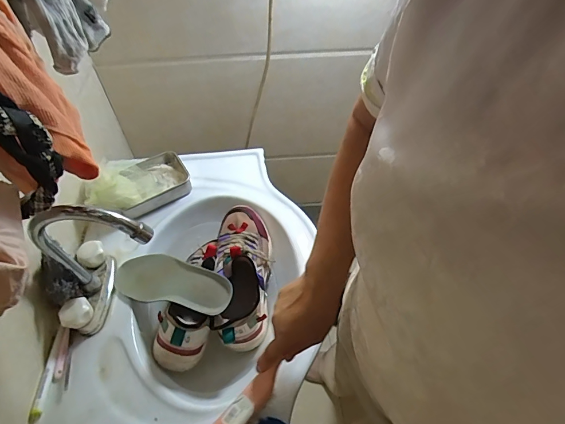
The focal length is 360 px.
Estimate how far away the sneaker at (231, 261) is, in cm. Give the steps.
Edges: (243, 206), (238, 351)
Actual span across the line of sight ~ 24.2 cm
Apparent span = sqrt((243 - 238)**2 + (351 - 206)**2) = 145 px
Distance from the camera = focal length * actual span / apparent span = 360 * 24.2 / 145 = 60.1 cm
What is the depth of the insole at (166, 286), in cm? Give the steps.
Edges: (116, 271), (232, 295)
Actual span across the line of sight ~ 18.7 cm
Apparent span = sqrt((232 - 116)**2 + (295 - 271)**2) = 118 px
Distance from the camera = focal length * actual span / apparent span = 360 * 18.7 / 118 = 57.1 cm
